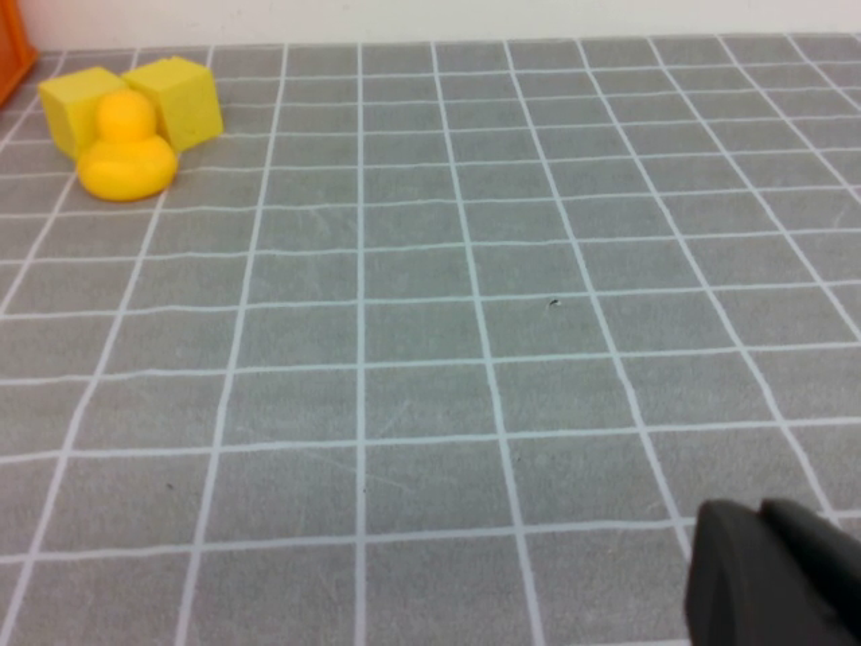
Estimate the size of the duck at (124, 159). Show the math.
Real size: about 5.1 cm
Edge pixels: (98, 103), (142, 198)
Size in the image = sqrt((142 - 98)^2 + (198 - 103)^2) = 105 px
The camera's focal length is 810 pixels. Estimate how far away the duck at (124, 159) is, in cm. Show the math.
Distance from the camera = focal length * real size / size in the image = 810 * 5.1 / 105 = 39.3 cm
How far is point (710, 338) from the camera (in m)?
0.338
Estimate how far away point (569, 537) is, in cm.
26.2
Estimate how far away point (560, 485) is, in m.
0.278
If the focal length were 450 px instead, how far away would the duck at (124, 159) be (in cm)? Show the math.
Distance from the camera = focal length * real size / size in the image = 450 * 5.1 / 105 = 21.9 cm
